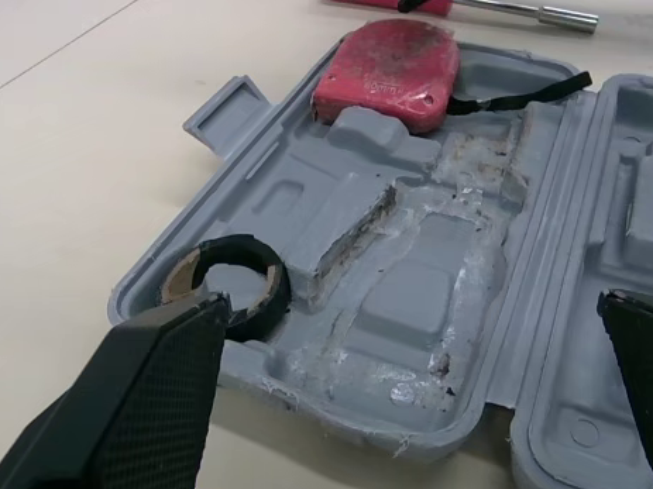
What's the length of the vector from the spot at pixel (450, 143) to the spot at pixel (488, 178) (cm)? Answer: 2.7
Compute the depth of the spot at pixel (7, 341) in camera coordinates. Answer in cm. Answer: 20.0
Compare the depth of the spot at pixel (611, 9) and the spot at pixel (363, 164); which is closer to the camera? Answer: spot at pixel (363, 164)
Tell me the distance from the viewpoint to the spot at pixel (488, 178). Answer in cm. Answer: 22.1
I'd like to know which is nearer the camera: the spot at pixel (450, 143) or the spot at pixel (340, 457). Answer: spot at pixel (340, 457)
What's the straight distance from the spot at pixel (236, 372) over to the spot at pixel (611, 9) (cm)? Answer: 32.9
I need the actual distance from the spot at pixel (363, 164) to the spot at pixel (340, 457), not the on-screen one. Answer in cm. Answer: 12.1
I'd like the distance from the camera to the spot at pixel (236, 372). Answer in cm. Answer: 15.4
